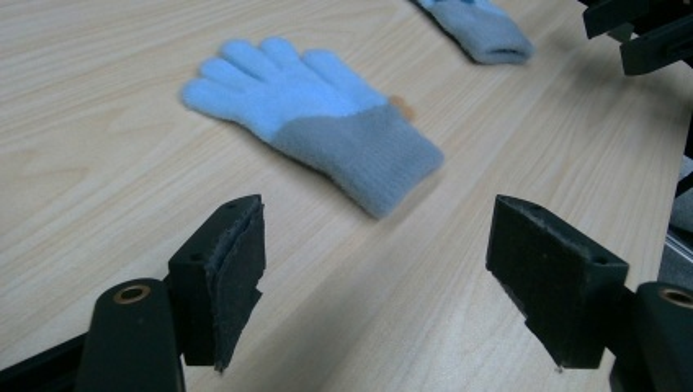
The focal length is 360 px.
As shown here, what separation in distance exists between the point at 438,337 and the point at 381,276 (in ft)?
0.11

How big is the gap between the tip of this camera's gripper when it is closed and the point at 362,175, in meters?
0.05

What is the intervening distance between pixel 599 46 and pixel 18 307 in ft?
1.43

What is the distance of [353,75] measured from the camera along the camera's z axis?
20.5 cm

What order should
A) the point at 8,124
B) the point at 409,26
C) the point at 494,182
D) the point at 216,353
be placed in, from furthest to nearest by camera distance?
1. the point at 409,26
2. the point at 494,182
3. the point at 8,124
4. the point at 216,353

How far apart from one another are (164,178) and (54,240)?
0.04 m

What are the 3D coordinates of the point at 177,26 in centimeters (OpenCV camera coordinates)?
(-10.1, -10.1, 21.0)

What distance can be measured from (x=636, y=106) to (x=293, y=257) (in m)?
0.30

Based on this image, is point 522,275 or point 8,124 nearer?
point 522,275

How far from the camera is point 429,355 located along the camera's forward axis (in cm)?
14.0

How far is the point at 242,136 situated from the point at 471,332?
0.457 ft

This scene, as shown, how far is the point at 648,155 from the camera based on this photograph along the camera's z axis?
0.25 meters

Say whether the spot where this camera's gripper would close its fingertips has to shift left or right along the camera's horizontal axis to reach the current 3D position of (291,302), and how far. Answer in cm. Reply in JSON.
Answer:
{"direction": "left", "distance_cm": 3.1}

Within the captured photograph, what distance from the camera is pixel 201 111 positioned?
0.18 meters

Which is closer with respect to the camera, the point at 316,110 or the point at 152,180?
the point at 152,180

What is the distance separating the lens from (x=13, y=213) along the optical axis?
13.4cm

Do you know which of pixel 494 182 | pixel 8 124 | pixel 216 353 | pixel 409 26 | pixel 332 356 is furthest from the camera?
pixel 409 26

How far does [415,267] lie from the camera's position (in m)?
0.16

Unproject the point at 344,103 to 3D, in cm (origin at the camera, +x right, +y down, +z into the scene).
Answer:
(-0.1, -4.9, 18.9)

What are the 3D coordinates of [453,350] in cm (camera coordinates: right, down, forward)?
(4.3, 6.2, 14.3)

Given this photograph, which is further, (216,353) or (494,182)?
(494,182)

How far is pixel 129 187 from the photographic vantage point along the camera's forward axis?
0.15 m

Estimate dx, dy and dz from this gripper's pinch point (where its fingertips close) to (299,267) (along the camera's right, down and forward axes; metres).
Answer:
(-0.029, 0.022, 0.034)

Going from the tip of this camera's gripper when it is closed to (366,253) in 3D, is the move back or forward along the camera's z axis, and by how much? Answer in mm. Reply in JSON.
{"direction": "forward", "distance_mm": 44}

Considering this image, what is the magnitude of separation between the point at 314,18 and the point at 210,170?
0.14 m

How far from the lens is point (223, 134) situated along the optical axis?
0.575 ft

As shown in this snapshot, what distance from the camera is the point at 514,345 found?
0.492 feet
